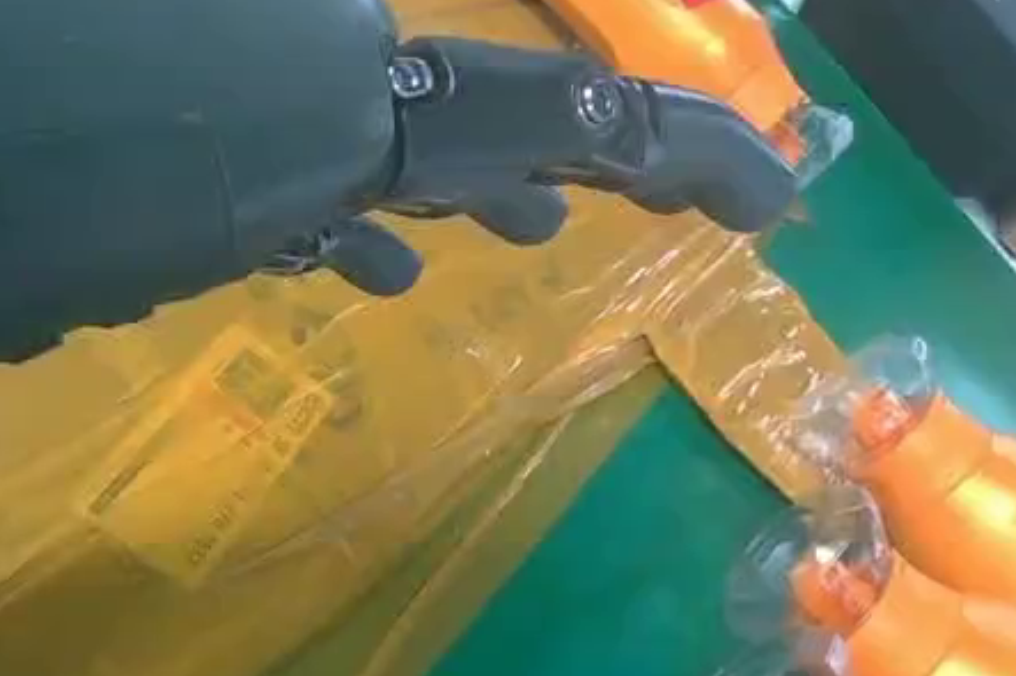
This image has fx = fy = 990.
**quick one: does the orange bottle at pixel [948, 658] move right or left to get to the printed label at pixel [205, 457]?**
left

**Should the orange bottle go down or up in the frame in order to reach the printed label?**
up

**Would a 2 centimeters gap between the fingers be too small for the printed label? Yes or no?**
yes

